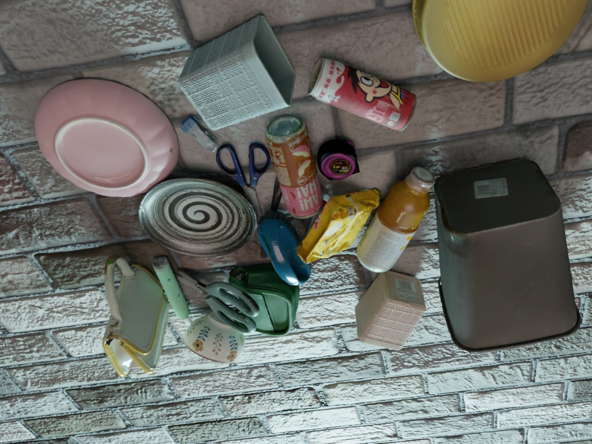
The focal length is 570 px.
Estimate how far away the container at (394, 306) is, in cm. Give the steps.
Opposite edges: (390, 271), (390, 349)
True span ≈ 13.8 cm
Span in the image = 349 − 271 = 78 px
Distance from the camera = focal length × true span ÷ span in the image = 570 × 13.8 ÷ 78 = 100.8 cm
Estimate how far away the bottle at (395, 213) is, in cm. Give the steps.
Opposite edges: (426, 169), (368, 270)
True span ≈ 17.9 cm
Span in the image = √((426 − 368)² + (270 − 169)²) = 116 px
Distance from the camera = focal length × true span ÷ span in the image = 570 × 17.9 ÷ 116 = 88.0 cm
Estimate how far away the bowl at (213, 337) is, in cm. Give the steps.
Opposite edges: (191, 323), (238, 355)
True span ≈ 10.4 cm
Span in the image = √((238 − 191)² + (355 − 323)²) = 57 px
Distance from the camera = focal length × true span ÷ span in the image = 570 × 10.4 ÷ 57 = 104.0 cm
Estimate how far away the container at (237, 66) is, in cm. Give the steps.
Opposite edges: (191, 103), (285, 52)
True span ≈ 13.0 cm
Span in the image = √((285 − 191)² + (103 − 52)²) = 107 px
Distance from the camera = focal length × true span ÷ span in the image = 570 × 13.0 ÷ 107 = 69.3 cm
